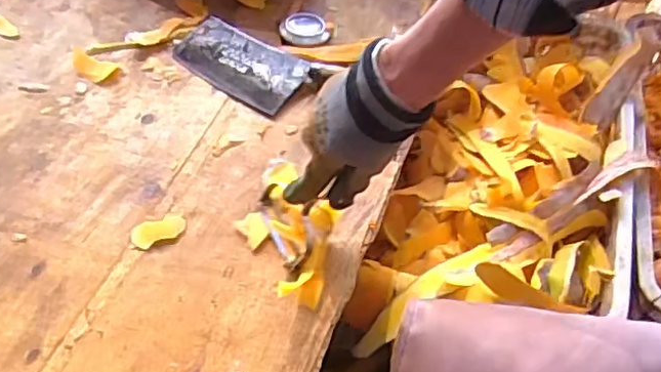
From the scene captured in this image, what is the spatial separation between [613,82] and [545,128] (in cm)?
14.0

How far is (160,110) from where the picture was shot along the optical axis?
2.319 ft

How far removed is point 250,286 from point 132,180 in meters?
0.183

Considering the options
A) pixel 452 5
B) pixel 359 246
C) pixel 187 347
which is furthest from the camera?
pixel 359 246

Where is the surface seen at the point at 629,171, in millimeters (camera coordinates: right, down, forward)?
(343, -16, 700)

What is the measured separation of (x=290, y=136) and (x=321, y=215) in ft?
0.420

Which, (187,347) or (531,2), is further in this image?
(187,347)

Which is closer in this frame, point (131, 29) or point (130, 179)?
point (130, 179)

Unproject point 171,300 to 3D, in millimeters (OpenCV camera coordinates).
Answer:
(-145, 105, 553)

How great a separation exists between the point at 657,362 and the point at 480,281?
0.738 ft

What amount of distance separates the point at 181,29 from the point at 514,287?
51.1 cm

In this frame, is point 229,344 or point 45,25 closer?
point 229,344

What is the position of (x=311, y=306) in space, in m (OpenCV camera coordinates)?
(-0.018, 0.110, 0.545)

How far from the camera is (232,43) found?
2.505 feet

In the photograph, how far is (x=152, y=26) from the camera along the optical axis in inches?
31.72

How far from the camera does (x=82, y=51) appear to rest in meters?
0.752

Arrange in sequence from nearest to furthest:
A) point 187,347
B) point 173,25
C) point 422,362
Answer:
point 422,362, point 187,347, point 173,25

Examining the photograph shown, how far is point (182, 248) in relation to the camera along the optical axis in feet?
1.932

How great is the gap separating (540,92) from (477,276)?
0.322 meters

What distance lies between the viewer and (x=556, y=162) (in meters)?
0.723

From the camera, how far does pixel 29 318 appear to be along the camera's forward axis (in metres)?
0.538

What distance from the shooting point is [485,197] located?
2.268ft

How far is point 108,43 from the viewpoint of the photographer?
786 mm
